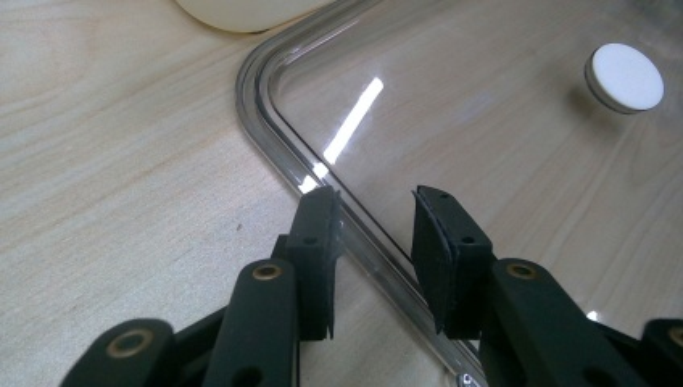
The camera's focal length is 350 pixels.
The range from the camera to the surface at column 488, row 328 is 2.7 inches.
The range from the camera to the surface at column 603, row 39 is 8.3 inches.
The range from the camera to the surface at column 255, row 131 is 4.9 inches.
